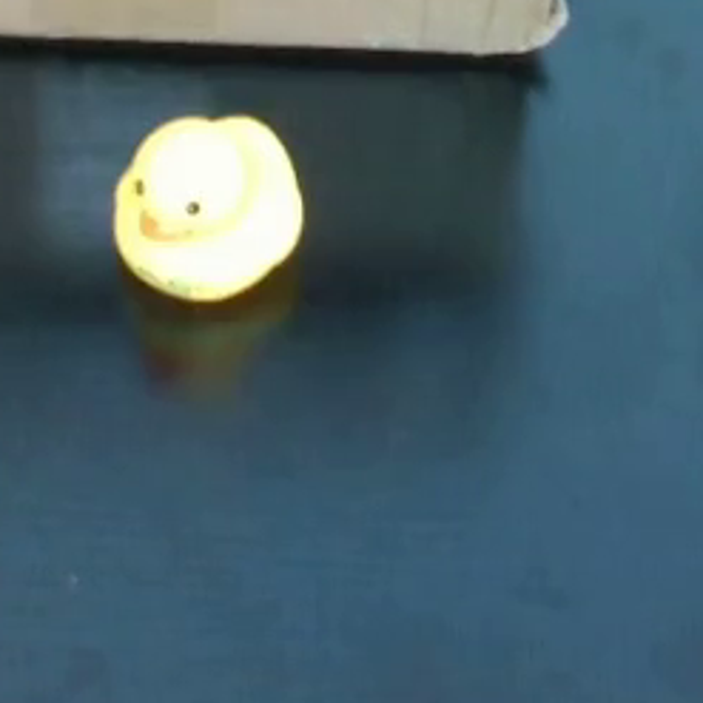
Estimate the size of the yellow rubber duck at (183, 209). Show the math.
Physical span ≈ 4.6 cm
Opposite edges: (115, 209), (303, 209)
Apparent span = 303 - 115 = 188 px
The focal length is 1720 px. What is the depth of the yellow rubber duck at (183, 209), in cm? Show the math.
Depth = focal length × physical span / apparent span = 1720 × 4.6 / 188 = 42.1 cm
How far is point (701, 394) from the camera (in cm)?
43.2
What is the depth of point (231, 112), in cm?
48.9
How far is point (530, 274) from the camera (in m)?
0.455
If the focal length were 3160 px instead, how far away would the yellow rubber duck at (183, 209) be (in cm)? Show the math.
Depth = focal length × physical span / apparent span = 3160 × 4.6 / 188 = 77.3 cm
